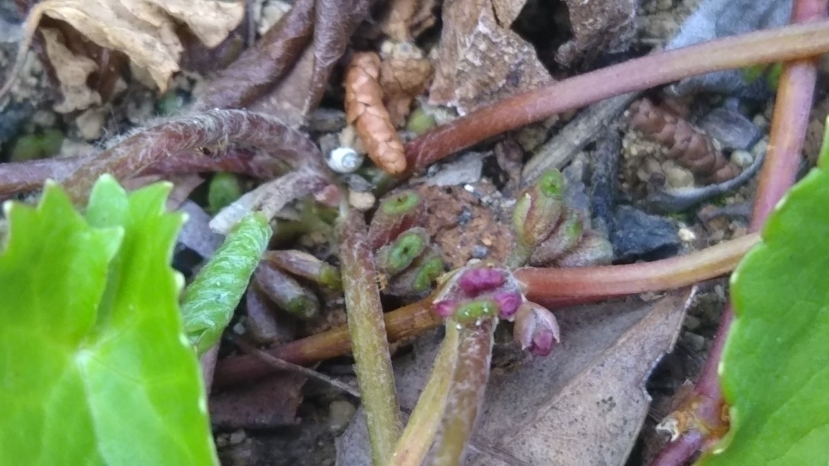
Operator: From the dried plant debris at pixel (583, 386), how far is the surface at (468, 113)? No need to be exact. Reply in plain English.
Robot: The direct distance between the dried plant debris at pixel (583, 386) and the surface at (468, 113) works out to 2 cm.
Operator: What's the length of the vector from the hairy plant stem at pixel (579, 288) to the young leaf at pixel (223, 282)? No need to be exact. Reply in plain English.
Robot: The young leaf at pixel (223, 282) lies at a distance from the hairy plant stem at pixel (579, 288) of about 2 cm.
Operator: How far does the camera sit from the hairy plant stem at pixel (579, 288)? No need to be exact. Reply in plain English.
Robot: In camera coordinates, the hairy plant stem at pixel (579, 288) has a depth of 8 cm.
Operator: What is the direct line distance between the dark rock at pixel (642, 236) and the brown scaly bud at pixel (372, 114)? No need to be exact. Reply in plain English.
Robot: The distance from the dark rock at pixel (642, 236) to the brown scaly bud at pixel (372, 114) is 2 cm.
Operator: From where this photo was taken, how far away is the dark rock at pixel (642, 236)? No need to be exact. Reply in plain English.
Robot: Judging by eye, the dark rock at pixel (642, 236) is 8 cm from the camera.
Operator: Is the cluster of flower buds at pixel (498, 304) nearer than 4 cm to the camera or not?
Robot: No.
Operator: How much distance separates the camera from the brown scaly bud at pixel (372, 114)? No need to be exact. Reply in plain English.
Robot: The camera depth at the brown scaly bud at pixel (372, 114) is 8 cm.
